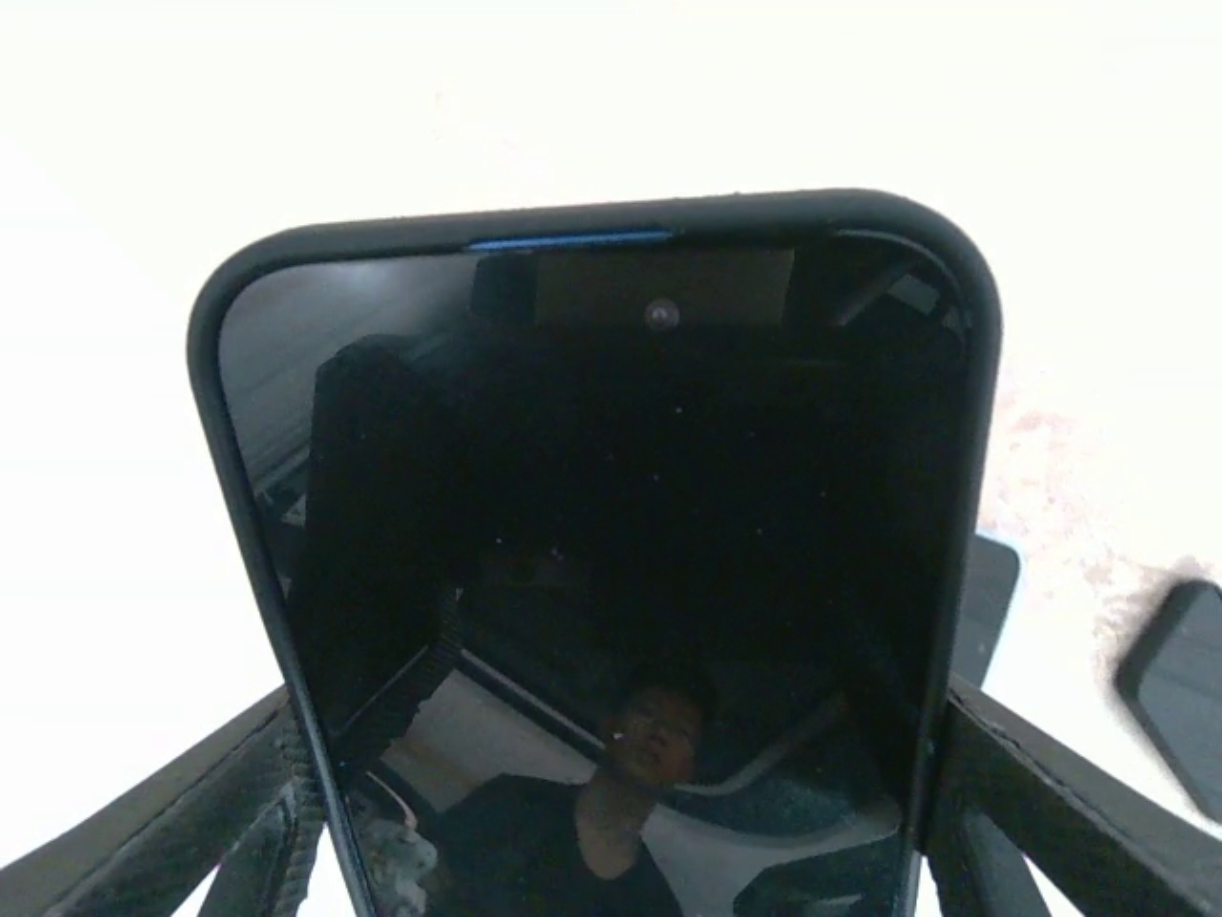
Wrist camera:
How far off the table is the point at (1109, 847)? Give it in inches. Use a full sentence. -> Relative to the table, the height of the point at (1109, 847) is 7.1 inches.
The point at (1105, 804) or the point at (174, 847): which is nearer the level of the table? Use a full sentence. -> The one that's lower is the point at (174, 847).
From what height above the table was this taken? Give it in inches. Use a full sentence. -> The camera is 8.4 inches above the table.
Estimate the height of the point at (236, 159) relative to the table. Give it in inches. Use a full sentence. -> Measured up from the table, the point at (236, 159) is at 0.0 inches.
